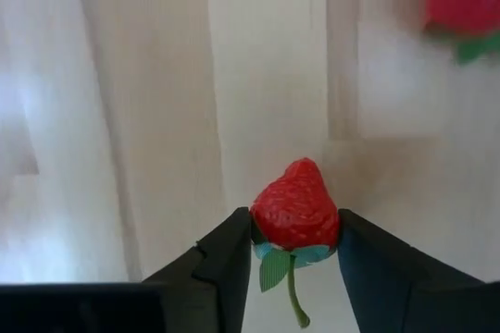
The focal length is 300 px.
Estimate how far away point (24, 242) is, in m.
0.15
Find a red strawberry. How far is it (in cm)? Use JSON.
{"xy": [293, 209], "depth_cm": 10.0}
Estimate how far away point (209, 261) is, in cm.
6.6
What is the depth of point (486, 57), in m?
0.10
